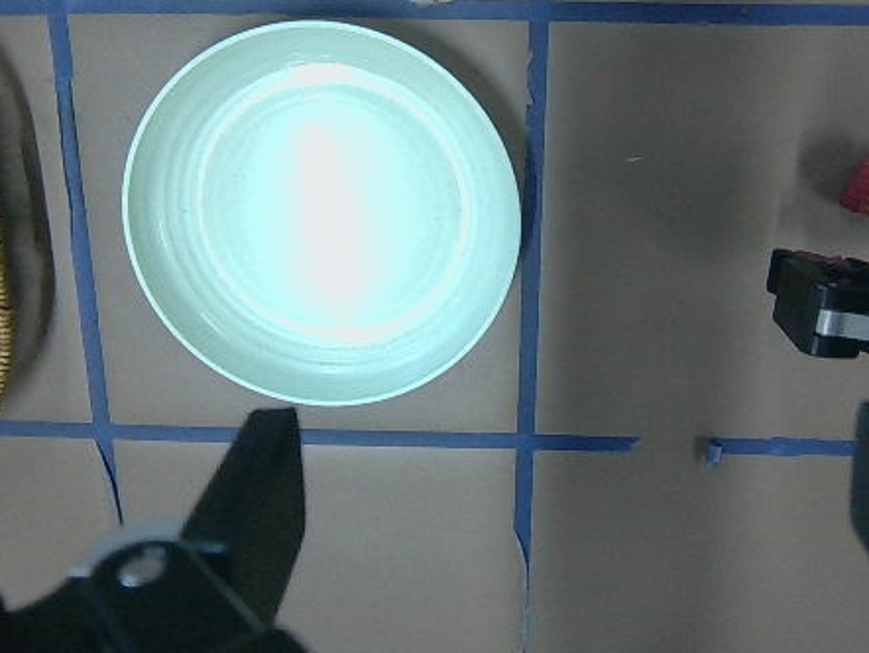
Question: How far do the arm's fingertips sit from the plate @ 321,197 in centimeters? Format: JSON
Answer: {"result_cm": 33.1}

